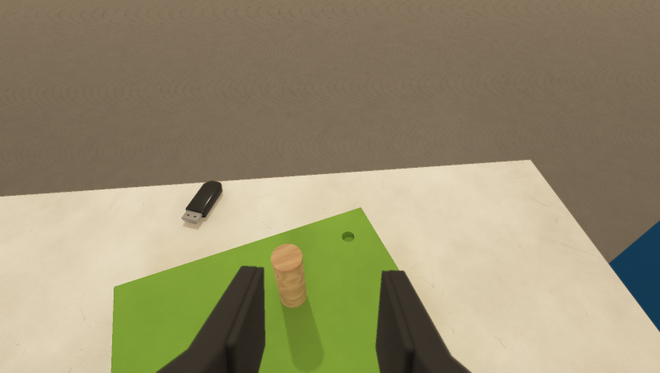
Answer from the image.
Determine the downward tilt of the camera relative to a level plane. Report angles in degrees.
Approximately 47 deg
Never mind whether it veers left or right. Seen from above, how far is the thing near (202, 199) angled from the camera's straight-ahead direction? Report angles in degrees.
Approximately 15 deg
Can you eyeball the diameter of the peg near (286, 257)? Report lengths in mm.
Approximately 16 millimetres
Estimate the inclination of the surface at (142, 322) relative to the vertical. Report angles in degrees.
Approximately 90 deg
